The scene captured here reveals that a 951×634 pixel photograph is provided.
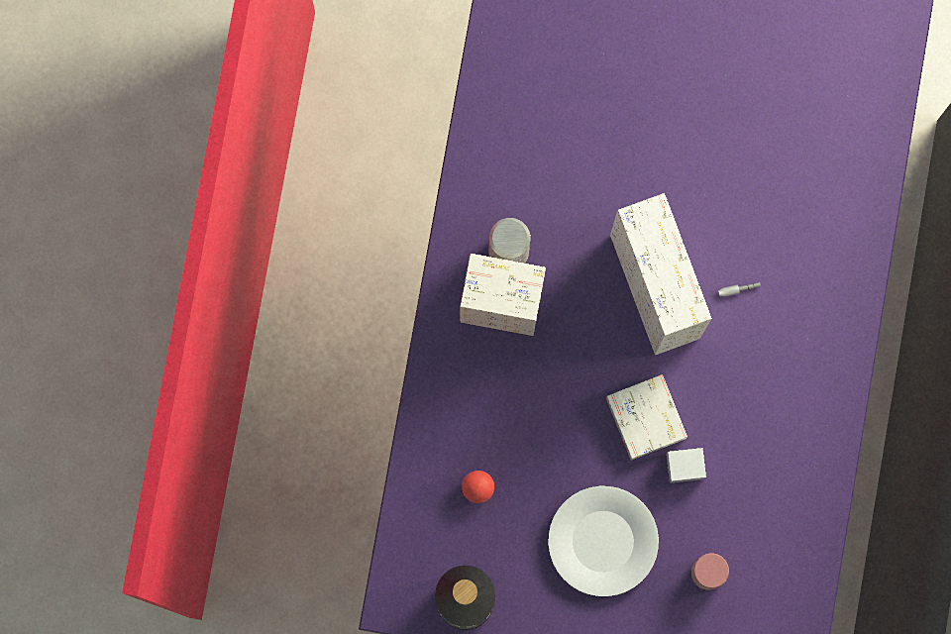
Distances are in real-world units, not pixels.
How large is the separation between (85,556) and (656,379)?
127.5 centimetres

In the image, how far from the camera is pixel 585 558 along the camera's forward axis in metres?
4.307

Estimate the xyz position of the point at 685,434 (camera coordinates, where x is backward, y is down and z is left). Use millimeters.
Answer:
(-4304, 154, -275)

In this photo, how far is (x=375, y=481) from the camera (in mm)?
5224

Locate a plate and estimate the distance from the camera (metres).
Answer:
[603, 541], 4.310 metres

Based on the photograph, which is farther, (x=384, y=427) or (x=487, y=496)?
(x=384, y=427)

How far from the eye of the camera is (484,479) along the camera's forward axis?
4285 mm

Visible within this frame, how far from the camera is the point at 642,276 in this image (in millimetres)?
4137

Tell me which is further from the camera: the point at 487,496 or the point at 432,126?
the point at 432,126

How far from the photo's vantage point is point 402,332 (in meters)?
5.253

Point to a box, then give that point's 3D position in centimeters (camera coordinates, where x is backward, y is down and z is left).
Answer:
(660,273), at (-413.6, -5.4, -23.3)

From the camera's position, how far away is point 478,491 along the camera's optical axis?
4.281 meters

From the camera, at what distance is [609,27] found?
14.430 feet

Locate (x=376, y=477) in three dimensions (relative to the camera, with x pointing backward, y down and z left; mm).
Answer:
(-5225, 256, 157)

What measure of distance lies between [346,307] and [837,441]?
1167mm

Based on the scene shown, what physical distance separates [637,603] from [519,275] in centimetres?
47.0

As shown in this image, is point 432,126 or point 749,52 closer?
point 749,52

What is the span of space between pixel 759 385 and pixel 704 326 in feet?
0.600

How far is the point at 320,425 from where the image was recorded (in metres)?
5.235
